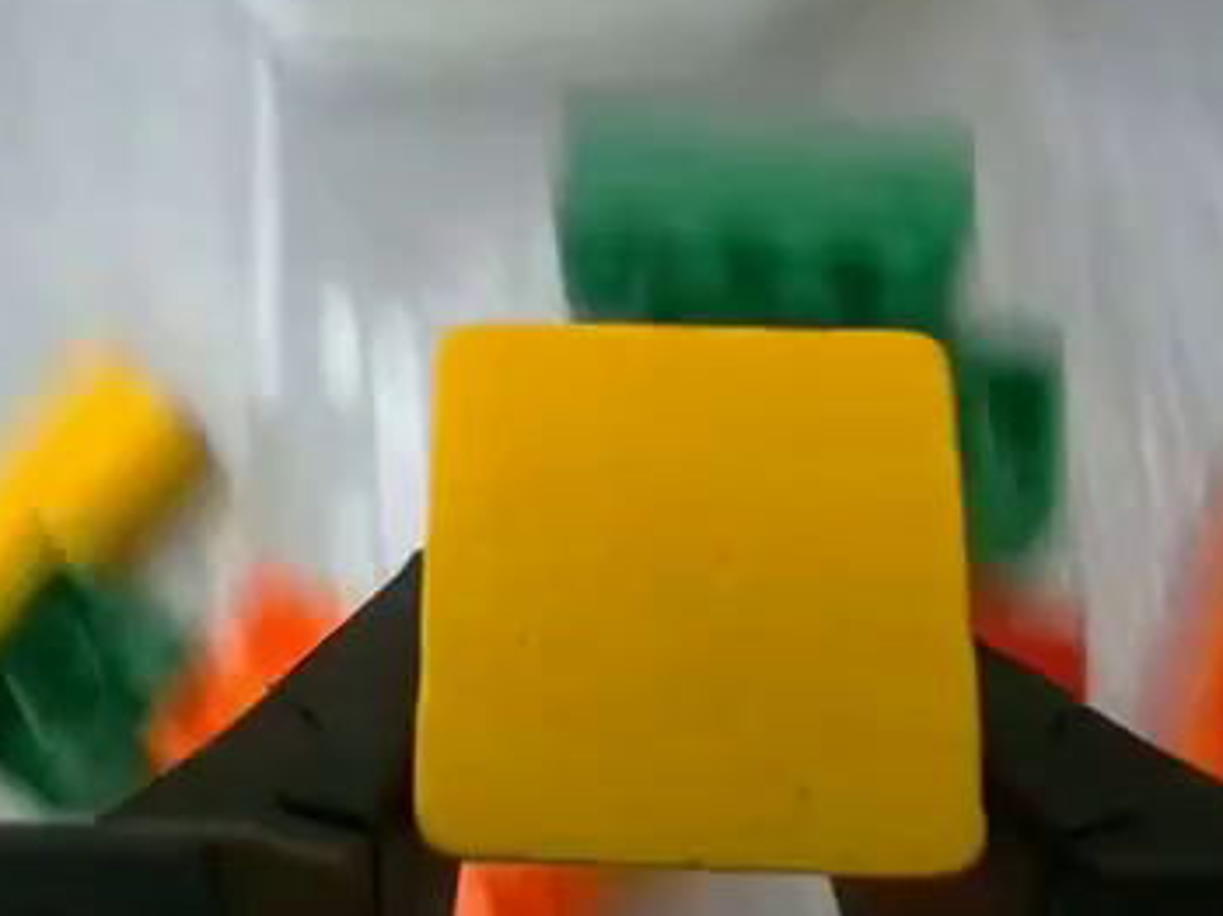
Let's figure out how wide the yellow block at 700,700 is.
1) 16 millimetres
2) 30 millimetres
2)
